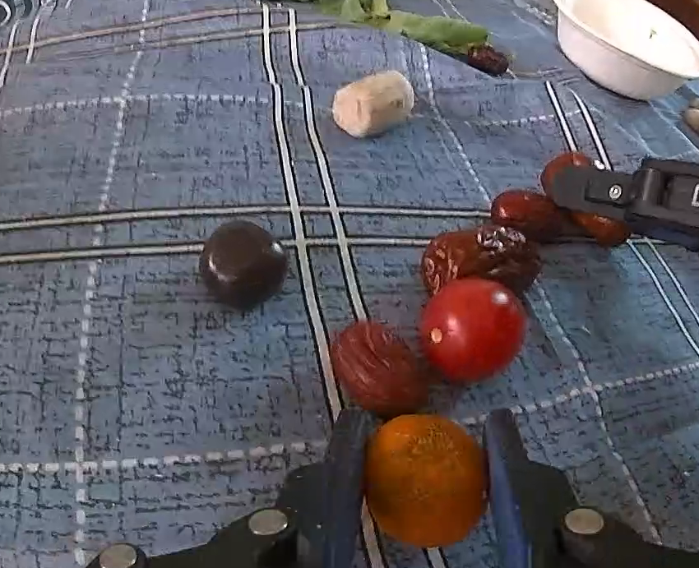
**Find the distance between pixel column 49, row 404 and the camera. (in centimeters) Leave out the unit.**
11.7

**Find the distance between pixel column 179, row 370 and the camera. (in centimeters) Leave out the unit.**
13.3

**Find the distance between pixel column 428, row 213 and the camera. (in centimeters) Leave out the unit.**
19.6

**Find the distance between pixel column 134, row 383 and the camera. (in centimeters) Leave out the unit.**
12.7

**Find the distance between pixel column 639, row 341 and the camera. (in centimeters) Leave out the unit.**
17.1

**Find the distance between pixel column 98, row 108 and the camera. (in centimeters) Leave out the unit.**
19.6

